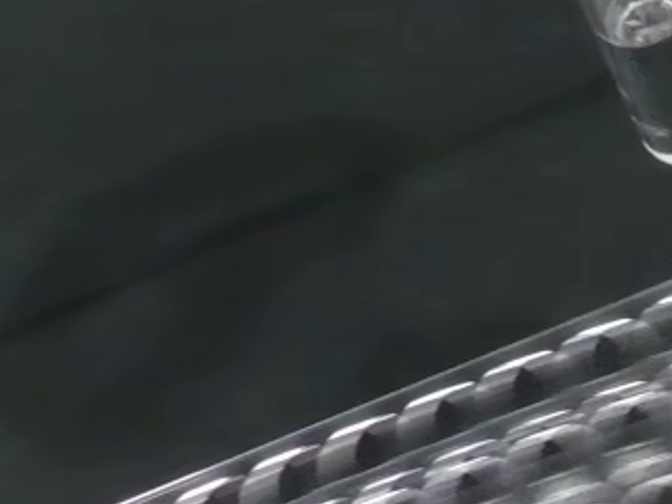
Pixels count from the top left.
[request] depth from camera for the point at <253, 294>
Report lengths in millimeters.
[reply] About 519 millimeters.
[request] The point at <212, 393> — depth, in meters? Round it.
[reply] Somewhere near 0.50 meters.
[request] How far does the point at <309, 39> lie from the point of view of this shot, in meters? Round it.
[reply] Close to 0.60 meters.
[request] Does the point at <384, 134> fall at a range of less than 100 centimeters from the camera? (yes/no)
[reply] Yes.
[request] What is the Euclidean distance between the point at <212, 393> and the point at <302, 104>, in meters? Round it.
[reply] Straight line: 0.14 meters.
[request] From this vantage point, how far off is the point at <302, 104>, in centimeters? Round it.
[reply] The depth is 57 centimeters.
